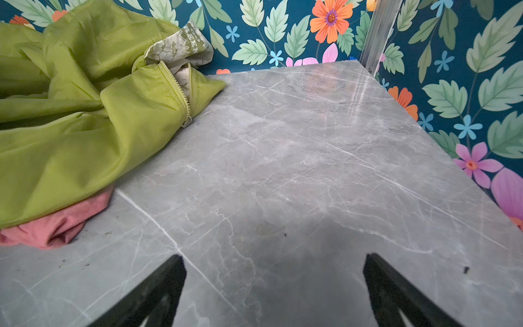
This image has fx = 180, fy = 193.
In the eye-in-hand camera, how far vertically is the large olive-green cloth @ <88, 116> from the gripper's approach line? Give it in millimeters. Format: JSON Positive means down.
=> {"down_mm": -38}
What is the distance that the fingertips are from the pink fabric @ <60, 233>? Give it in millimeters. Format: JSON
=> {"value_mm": 217}
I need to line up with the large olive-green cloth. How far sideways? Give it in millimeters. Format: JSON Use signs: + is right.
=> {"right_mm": -193}
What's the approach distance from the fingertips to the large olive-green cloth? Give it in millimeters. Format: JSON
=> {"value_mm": 131}
